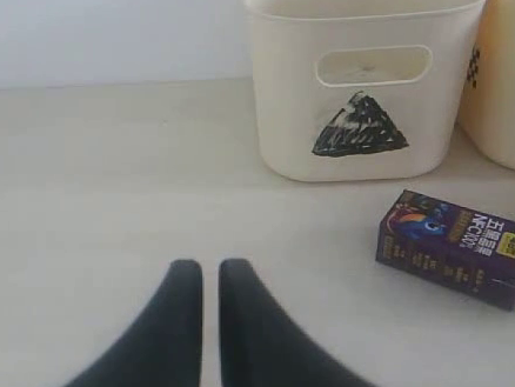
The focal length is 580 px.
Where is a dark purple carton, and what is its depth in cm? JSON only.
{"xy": [475, 252], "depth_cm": 35.6}
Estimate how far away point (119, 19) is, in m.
0.671
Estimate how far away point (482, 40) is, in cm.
47.2
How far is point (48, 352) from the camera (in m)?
0.358
